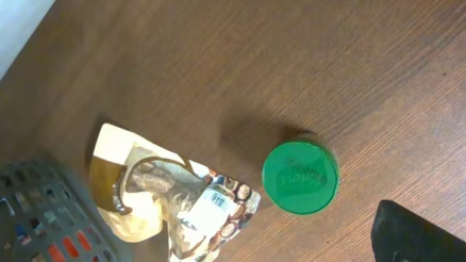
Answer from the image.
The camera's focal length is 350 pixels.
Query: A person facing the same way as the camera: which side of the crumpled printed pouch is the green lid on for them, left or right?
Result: right
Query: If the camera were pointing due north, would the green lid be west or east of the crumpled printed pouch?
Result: east
